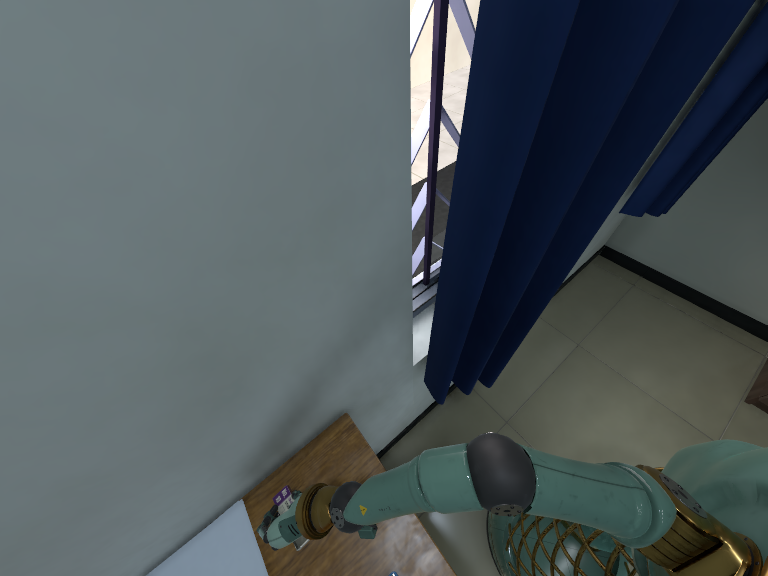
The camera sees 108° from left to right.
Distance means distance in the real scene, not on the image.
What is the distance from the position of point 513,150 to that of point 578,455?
1.476 meters

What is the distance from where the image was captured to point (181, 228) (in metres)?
0.203

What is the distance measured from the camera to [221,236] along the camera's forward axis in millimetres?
225

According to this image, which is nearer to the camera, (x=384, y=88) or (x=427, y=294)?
(x=384, y=88)

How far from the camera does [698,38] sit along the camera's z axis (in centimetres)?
20.1

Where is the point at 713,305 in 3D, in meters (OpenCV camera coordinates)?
(1.788, 0.095, 1.518)

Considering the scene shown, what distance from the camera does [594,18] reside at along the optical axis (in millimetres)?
201

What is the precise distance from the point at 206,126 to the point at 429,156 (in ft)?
1.519

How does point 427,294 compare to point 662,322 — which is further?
point 662,322

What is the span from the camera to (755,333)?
1.443 meters

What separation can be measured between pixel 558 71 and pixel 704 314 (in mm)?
2111

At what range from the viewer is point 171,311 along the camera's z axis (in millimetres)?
236

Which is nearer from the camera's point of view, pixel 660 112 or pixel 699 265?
pixel 660 112

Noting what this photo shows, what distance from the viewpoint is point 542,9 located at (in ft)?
0.560

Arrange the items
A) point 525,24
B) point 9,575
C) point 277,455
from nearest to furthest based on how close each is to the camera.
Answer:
point 525,24, point 9,575, point 277,455

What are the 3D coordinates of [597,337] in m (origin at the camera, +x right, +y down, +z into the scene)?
(1.158, 0.269, 1.518)

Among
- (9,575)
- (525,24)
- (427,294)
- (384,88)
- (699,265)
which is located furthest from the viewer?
(699,265)

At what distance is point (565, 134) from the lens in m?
0.253

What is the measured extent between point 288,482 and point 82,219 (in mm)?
593

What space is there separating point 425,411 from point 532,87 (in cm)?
130.6

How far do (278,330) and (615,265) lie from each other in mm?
2188

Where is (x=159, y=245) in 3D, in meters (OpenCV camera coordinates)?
(-0.161, -0.031, 0.201)

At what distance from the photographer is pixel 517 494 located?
26.3cm
